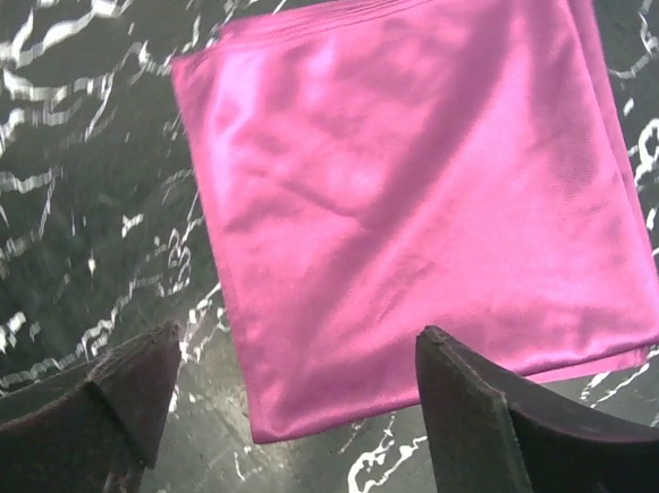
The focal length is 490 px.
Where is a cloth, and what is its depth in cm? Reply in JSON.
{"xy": [413, 175], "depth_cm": 29.3}
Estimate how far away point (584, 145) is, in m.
0.288
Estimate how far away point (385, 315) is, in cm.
28.8
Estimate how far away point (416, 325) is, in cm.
28.7
